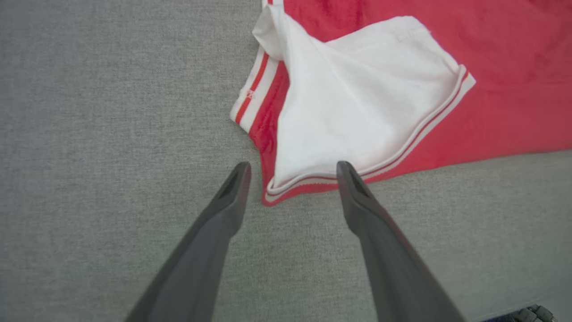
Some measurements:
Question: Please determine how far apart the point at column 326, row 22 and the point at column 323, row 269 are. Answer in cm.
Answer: 16.5 centimetres

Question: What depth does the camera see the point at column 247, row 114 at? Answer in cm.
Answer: 13.6 centimetres

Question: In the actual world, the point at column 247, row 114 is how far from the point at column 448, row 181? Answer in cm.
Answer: 14.4 centimetres

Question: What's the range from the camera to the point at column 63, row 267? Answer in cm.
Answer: 11.6 centimetres

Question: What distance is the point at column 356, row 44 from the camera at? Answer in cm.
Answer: 13.8 centimetres

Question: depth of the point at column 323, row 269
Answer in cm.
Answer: 13.5 centimetres

